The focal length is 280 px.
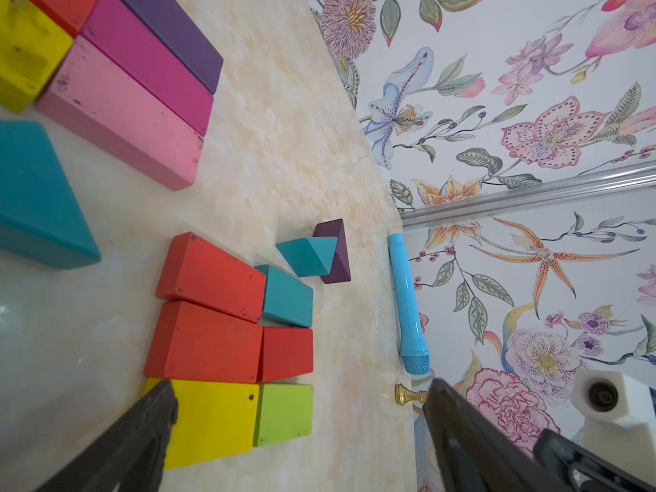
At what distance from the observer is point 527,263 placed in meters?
0.619

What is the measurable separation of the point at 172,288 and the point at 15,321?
0.160 ft

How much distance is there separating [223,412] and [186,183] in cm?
10.6

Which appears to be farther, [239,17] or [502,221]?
[502,221]

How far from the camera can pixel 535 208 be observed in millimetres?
663

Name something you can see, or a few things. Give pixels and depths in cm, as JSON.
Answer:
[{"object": "yellow brick", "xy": [215, 421], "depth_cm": 12.6}, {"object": "green brick", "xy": [284, 413], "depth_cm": 17.3}, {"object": "red bricks", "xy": [207, 336], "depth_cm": 12.8}]

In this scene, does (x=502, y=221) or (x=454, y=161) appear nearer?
(x=454, y=161)

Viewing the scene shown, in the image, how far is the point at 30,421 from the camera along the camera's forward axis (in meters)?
0.080

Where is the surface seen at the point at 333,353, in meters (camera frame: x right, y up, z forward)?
(0.004, -0.099, 0.276)

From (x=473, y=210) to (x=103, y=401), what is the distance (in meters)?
0.754

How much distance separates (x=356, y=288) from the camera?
1.183 feet

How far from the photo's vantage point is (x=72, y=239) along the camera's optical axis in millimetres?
73

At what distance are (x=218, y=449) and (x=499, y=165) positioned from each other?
2.243 ft

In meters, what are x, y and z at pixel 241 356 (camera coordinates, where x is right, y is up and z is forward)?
(-0.047, -0.056, 0.146)

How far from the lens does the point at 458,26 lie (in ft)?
1.333

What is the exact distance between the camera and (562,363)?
527 millimetres

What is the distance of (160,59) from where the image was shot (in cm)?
12.3

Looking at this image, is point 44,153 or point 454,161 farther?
point 454,161
